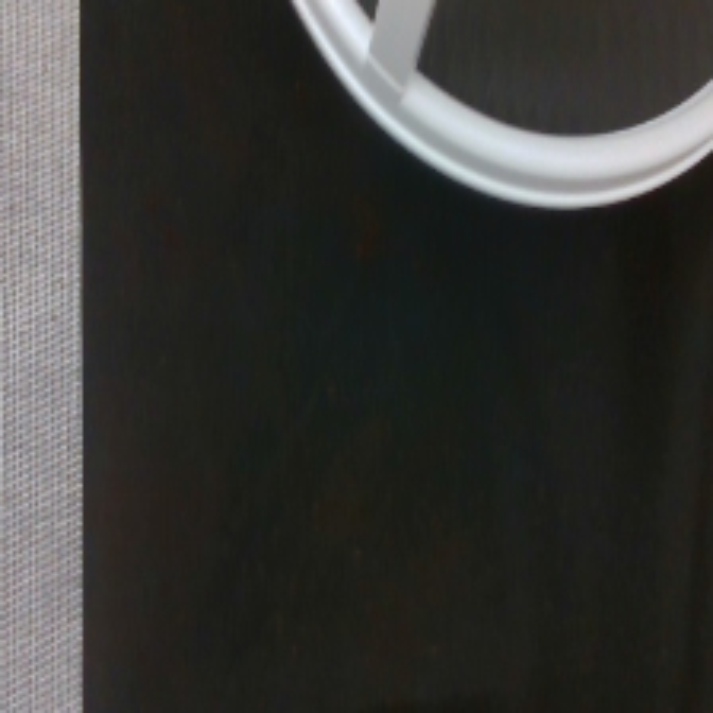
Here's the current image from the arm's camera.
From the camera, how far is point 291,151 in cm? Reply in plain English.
The photo places point 291,151 at a depth of 36cm.

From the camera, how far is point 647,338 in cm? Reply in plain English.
The photo places point 647,338 at a depth of 37cm.

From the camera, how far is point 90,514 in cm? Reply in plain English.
The photo places point 90,514 at a depth of 33cm.

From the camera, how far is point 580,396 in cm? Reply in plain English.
The photo places point 580,396 at a depth of 36cm.

